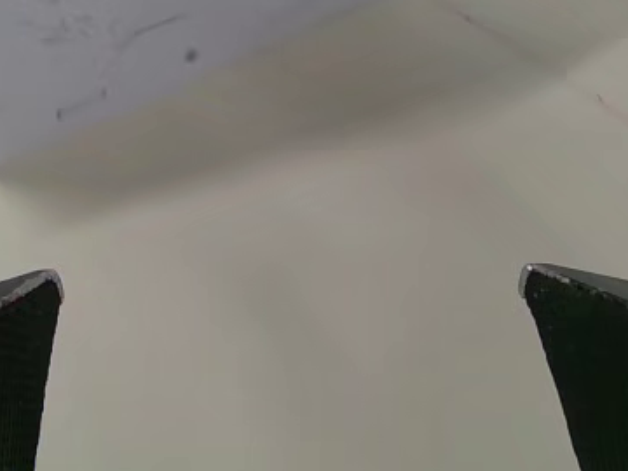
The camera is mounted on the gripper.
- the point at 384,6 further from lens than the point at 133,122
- Yes
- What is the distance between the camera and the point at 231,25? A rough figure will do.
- 255mm
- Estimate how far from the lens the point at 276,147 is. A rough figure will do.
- 247mm
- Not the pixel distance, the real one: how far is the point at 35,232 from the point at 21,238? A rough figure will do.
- 5mm
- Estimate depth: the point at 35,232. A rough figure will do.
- 218mm
